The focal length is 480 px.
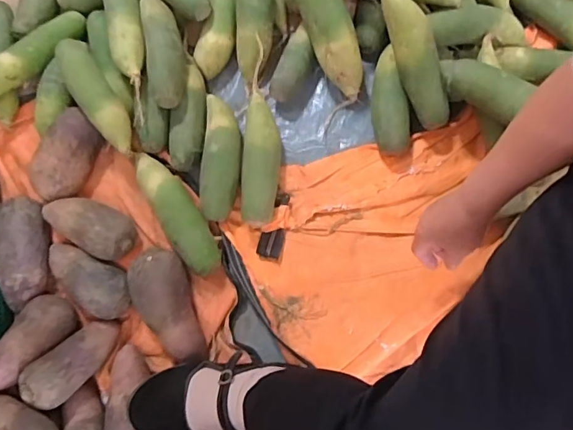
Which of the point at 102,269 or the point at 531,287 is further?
the point at 102,269

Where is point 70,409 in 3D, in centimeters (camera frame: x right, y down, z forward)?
(-29.0, 26.0, 65.1)

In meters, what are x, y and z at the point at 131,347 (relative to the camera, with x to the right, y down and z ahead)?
(-0.217, 0.186, 0.681)

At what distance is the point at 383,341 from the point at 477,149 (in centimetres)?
33.0

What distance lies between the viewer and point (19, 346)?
64.4cm

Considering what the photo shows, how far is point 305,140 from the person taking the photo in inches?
30.64

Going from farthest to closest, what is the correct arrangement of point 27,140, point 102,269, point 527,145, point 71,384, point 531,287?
point 27,140, point 102,269, point 71,384, point 527,145, point 531,287

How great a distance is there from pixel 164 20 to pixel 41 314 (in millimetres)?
475

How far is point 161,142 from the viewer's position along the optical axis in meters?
0.759

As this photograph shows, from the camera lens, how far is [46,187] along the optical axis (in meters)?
0.733

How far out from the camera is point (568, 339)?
0.316 meters

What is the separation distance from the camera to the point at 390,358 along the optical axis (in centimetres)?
66.6

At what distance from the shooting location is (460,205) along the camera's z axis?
0.476 m

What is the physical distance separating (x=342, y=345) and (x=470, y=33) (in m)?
0.488

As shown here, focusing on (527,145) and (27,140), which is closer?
(527,145)

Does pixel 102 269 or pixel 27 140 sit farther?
pixel 27 140

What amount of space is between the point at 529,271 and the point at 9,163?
0.790 metres

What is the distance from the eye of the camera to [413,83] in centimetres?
69.1

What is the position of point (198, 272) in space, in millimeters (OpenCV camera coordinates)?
(-130, 84, 711)

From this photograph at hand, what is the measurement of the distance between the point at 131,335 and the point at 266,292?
0.704 feet

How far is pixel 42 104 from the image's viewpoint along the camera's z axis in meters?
0.780

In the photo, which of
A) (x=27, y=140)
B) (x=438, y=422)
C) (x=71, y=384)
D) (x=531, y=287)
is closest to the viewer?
(x=438, y=422)

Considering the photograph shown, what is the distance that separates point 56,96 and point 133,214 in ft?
0.768
